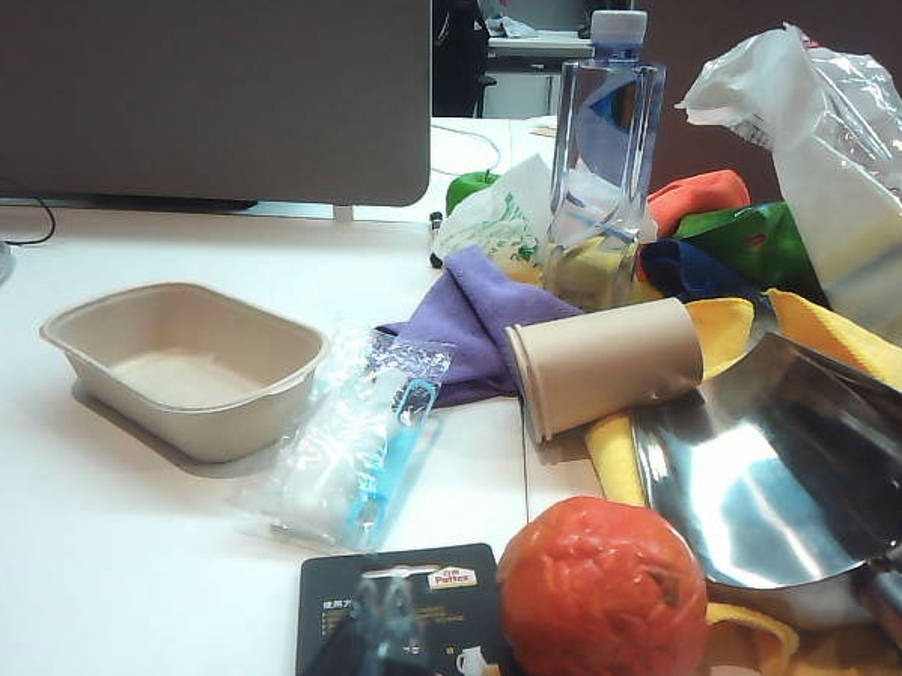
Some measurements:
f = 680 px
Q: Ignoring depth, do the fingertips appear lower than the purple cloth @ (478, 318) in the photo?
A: yes
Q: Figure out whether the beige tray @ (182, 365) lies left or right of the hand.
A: left
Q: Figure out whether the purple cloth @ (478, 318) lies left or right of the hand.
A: right
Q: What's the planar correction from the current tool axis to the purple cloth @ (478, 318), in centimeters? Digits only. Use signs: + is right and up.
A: (2, -10)
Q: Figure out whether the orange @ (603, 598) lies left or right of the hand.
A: right
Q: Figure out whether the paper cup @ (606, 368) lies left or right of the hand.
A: right
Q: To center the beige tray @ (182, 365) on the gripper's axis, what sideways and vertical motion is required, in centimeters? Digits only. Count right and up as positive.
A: (-19, -14)
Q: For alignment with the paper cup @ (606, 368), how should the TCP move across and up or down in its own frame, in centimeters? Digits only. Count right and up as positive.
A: (9, -9)
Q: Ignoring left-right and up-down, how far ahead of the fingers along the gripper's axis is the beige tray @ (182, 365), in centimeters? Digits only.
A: 33
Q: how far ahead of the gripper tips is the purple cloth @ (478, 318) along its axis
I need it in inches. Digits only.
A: 14
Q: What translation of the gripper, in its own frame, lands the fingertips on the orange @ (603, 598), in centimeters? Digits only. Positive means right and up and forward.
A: (6, -9, 8)
